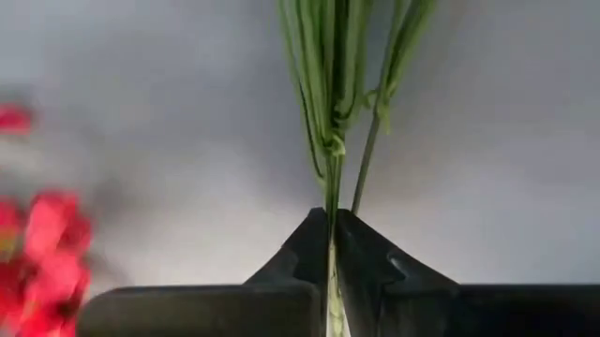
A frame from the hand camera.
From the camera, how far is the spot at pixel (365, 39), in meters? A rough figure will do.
0.09m

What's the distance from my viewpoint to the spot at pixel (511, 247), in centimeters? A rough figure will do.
13cm

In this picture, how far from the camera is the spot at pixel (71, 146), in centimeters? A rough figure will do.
10cm

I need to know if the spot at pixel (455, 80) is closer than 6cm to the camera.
no

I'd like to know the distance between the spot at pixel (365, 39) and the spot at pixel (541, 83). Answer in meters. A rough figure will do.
0.06m

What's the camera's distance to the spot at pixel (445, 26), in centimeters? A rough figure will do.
9cm

